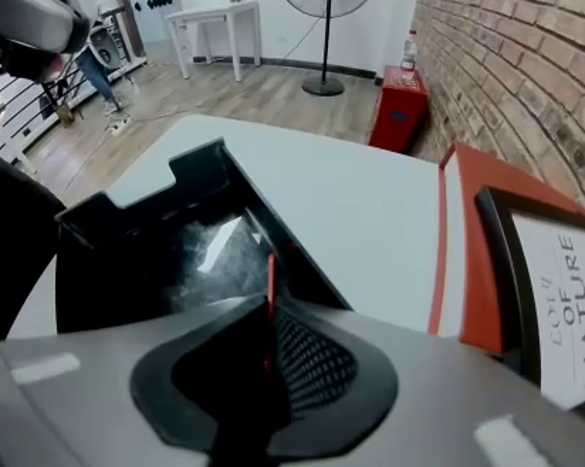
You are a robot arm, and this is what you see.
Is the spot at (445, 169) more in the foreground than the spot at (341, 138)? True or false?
true
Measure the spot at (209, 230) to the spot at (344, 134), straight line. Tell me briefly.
It's about 1.556 m.
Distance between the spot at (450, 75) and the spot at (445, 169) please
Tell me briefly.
They're about 0.939 m apart.
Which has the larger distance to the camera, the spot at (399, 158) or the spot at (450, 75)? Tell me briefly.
The spot at (450, 75), it's more distant.
